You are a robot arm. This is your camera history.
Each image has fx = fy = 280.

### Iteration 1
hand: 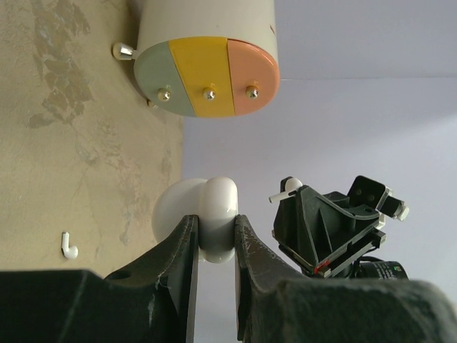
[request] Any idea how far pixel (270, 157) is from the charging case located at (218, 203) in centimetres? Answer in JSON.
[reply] {"answer_cm": 73.1}
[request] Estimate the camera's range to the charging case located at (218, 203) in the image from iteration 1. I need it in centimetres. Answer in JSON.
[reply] {"answer_cm": 14.0}

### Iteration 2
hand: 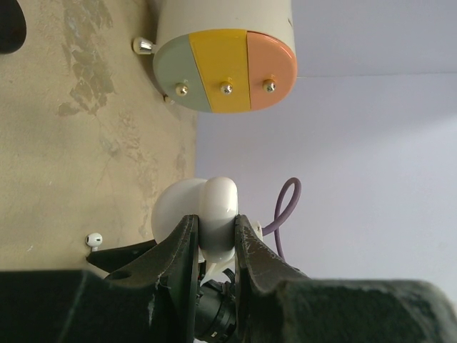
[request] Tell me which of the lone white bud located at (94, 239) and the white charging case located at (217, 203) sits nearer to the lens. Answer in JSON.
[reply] {"answer": "white charging case"}
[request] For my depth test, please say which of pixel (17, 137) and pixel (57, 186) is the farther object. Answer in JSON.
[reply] {"answer": "pixel (57, 186)"}
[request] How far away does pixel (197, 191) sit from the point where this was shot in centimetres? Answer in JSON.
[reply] {"answer_cm": 16.3}
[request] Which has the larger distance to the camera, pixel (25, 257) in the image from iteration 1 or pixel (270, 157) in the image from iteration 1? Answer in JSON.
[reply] {"answer": "pixel (270, 157) in the image from iteration 1"}

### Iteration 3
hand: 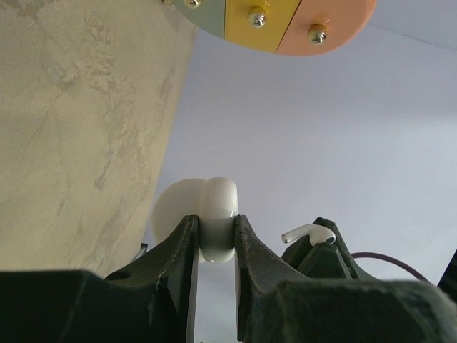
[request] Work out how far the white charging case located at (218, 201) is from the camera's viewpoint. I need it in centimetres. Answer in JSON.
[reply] {"answer_cm": 14.1}
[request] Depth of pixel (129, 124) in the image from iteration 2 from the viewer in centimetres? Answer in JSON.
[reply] {"answer_cm": 41.5}
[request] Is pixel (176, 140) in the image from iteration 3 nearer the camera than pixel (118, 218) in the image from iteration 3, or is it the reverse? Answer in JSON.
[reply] {"answer": "pixel (118, 218) in the image from iteration 3"}

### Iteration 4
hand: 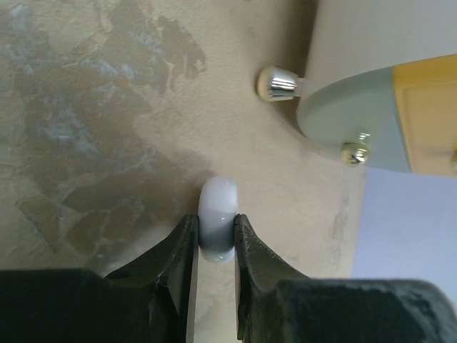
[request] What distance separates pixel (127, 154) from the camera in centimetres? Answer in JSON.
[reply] {"answer_cm": 13.1}
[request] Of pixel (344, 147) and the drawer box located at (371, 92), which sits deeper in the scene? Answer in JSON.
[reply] {"answer": "pixel (344, 147)"}
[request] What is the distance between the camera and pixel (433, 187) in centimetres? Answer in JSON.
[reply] {"answer_cm": 52.0}
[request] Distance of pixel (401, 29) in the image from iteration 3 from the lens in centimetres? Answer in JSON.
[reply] {"answer_cm": 69.2}
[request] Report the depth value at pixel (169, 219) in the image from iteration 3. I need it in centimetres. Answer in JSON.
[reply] {"answer_cm": 16.1}
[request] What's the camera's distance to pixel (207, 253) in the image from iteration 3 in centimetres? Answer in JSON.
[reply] {"answer_cm": 14.1}
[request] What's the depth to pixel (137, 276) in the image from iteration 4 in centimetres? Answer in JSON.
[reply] {"answer_cm": 7.2}
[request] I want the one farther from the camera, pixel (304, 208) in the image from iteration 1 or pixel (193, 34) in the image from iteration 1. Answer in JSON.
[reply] {"answer": "pixel (193, 34) in the image from iteration 1"}
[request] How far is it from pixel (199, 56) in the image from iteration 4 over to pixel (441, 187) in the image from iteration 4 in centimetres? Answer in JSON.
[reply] {"answer_cm": 54.9}
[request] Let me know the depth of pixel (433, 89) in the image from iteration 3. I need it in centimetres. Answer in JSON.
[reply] {"answer_cm": 75.0}
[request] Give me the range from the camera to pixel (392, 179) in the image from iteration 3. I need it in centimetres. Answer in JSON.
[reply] {"answer_cm": 78.5}
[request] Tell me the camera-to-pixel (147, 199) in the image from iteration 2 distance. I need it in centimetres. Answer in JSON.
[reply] {"answer_cm": 48.2}
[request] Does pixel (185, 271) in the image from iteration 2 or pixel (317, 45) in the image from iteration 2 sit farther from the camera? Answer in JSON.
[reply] {"answer": "pixel (317, 45) in the image from iteration 2"}
